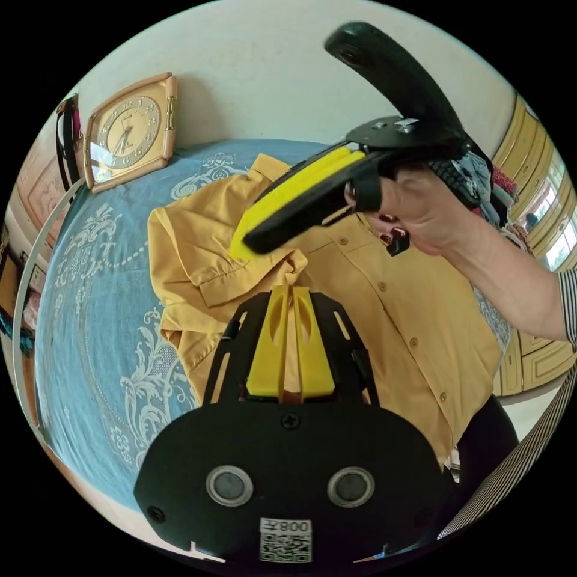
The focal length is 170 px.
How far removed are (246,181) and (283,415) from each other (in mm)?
399

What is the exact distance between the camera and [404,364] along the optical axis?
8.53 inches

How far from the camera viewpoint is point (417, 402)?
0.188 m

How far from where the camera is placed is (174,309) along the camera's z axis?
0.183m

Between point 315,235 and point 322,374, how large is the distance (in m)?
0.274

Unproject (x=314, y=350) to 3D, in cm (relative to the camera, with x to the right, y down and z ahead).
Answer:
(1.1, 2.7, 7.7)

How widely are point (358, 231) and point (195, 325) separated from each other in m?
0.333

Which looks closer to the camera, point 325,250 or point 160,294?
point 160,294

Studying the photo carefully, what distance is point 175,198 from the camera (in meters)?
0.309

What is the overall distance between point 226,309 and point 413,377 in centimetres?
30.3

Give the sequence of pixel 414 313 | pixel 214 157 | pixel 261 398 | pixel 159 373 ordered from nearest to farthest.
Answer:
1. pixel 261 398
2. pixel 159 373
3. pixel 414 313
4. pixel 214 157

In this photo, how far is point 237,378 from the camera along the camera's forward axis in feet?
0.212

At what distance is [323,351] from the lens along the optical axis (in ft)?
0.251

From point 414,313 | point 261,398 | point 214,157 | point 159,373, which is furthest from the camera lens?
point 214,157

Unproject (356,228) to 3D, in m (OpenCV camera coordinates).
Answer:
(0.137, -0.133, 0.320)

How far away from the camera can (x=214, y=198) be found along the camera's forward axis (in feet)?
0.992

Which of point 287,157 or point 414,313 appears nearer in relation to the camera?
point 414,313

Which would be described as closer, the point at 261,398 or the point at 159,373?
the point at 261,398

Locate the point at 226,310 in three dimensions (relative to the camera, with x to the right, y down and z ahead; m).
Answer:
(-0.082, 0.022, 0.210)

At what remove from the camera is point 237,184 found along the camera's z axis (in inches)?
12.01

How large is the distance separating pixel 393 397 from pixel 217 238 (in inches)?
14.36

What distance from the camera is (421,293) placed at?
0.279 metres

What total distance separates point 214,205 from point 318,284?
0.836 ft
